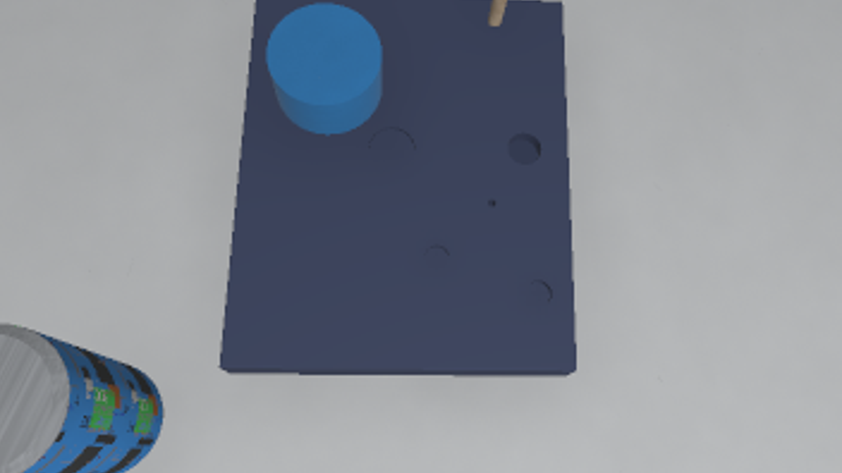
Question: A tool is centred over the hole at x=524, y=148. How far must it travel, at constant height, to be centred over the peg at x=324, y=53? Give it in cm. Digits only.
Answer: 10.8

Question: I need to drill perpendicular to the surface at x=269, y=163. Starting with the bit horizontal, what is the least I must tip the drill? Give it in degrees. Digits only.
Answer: 90

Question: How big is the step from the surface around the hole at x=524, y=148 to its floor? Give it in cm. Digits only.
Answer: 1.0

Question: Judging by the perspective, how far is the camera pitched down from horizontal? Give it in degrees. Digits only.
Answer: 75

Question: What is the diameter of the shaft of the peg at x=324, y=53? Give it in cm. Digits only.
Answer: 5.5

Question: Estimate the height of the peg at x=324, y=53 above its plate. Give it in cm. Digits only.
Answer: 3.7

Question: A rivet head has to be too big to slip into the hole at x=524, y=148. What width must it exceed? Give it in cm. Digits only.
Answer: 1.8

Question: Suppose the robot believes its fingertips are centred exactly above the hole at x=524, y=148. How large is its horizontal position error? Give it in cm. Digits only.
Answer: 17.3

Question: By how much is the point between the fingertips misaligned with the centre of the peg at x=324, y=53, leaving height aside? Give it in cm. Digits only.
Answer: 20.5

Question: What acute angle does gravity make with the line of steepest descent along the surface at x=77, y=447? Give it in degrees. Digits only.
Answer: 0

